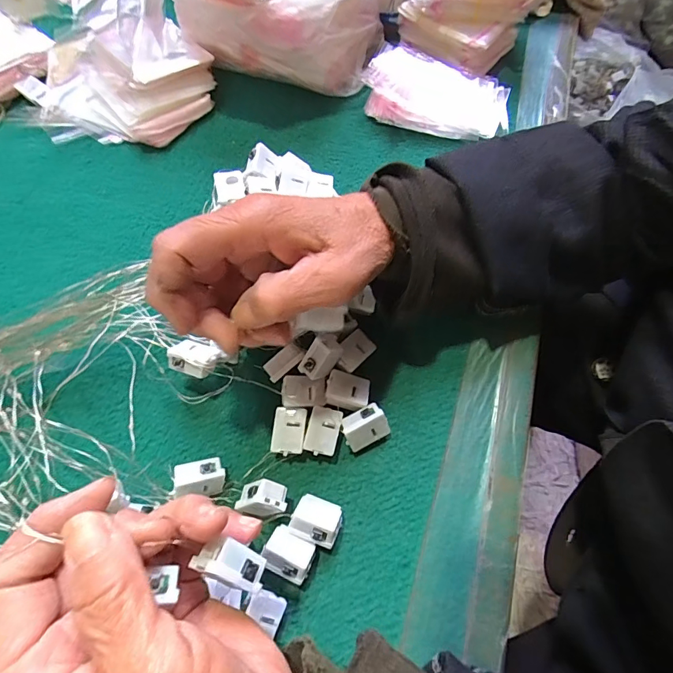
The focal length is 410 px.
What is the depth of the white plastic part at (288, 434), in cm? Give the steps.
Edge pixels: (291, 408), (285, 456)
True size ≈ 3.0 cm
Apparent size = √((291 − 285)² + (456 − 408)²) = 48 px
Distance = focal length × true size / apparent size = 410 × 3.0 / 48 = 25.6 cm
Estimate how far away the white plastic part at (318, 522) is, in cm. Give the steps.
Edge pixels: (291, 514), (338, 534)
True size ≈ 2.9 cm
Apparent size = √((338 − 291)² + (534 − 514)²) = 51 px
Distance = focal length × true size / apparent size = 410 × 2.9 / 51 = 23.3 cm
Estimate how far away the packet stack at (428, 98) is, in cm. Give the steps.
Edge pixels: (364, 79), (508, 115)
True size ≈ 14.1 cm
Apparent size = √((508 − 364)² + (115 − 79)²) = 148 px
Distance = focal length × true size / apparent size = 410 × 14.1 / 148 = 39.1 cm
